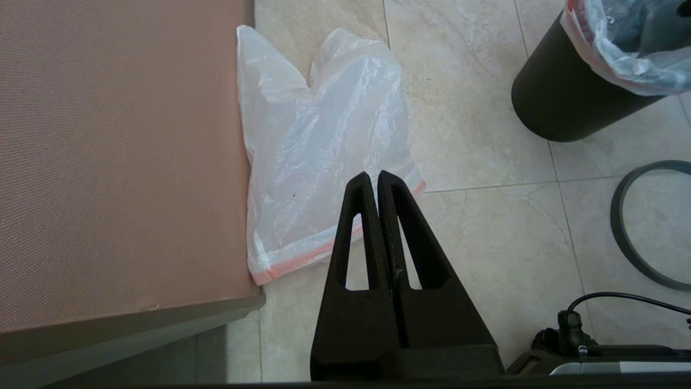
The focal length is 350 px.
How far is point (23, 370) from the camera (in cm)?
20.1
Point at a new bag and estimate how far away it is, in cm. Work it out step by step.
Pixel: (318, 146)
Edge pixels: (247, 155), (408, 146)
Apparent size = √((408 - 247)² + (155 - 146)²) = 161 px
Real size ≈ 27.2 cm
Depth = focal length × real size / apparent size = 350 × 27.2 / 161 = 59.1 cm
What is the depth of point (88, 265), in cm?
24.3
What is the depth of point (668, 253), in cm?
67.9
